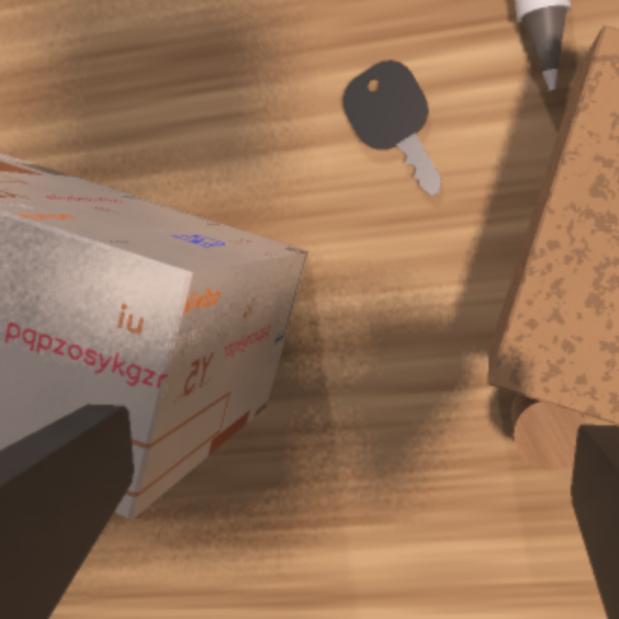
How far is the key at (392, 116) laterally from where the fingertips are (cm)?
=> Right: 0.5 cm.
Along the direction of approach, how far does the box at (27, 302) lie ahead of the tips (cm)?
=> About 1.5 cm.
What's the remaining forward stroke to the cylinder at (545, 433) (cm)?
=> About 6.2 cm.
